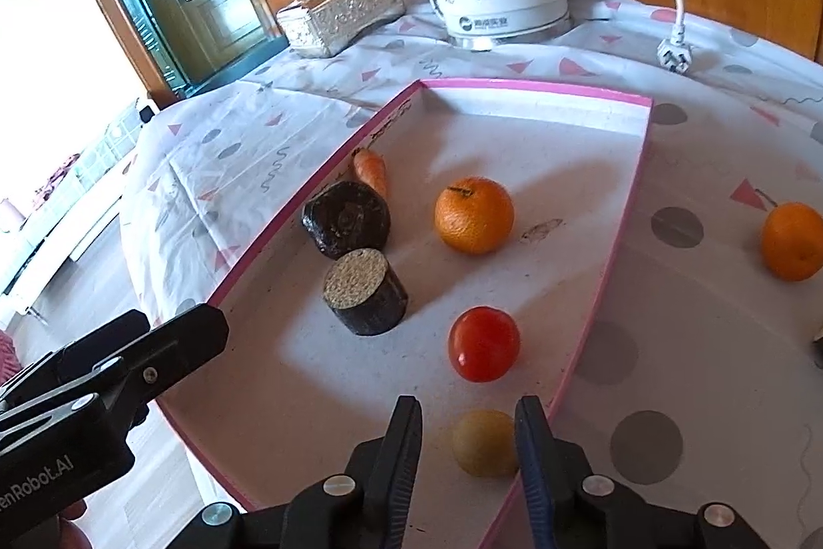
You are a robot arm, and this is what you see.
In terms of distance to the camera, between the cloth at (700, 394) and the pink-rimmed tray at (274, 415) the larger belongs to the pink-rimmed tray.
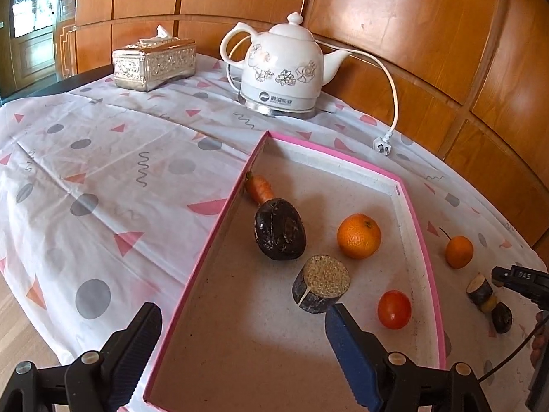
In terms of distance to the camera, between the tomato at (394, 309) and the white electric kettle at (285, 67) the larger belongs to the white electric kettle.
